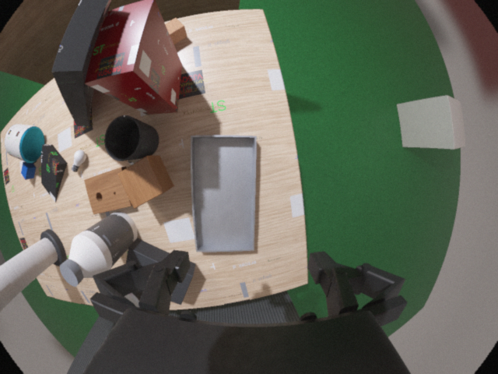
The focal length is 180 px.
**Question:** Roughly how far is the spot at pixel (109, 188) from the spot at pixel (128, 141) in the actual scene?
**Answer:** roughly 8 centimeters

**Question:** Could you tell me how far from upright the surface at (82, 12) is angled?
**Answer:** roughly 51°

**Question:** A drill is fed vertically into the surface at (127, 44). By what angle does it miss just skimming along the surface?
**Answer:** roughly 90°

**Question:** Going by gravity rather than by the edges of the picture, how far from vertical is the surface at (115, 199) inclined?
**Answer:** roughly 89°

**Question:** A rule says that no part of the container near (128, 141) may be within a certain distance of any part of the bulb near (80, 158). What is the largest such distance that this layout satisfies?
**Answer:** roughly 9 centimeters

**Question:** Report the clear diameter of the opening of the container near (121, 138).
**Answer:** roughly 5 centimeters

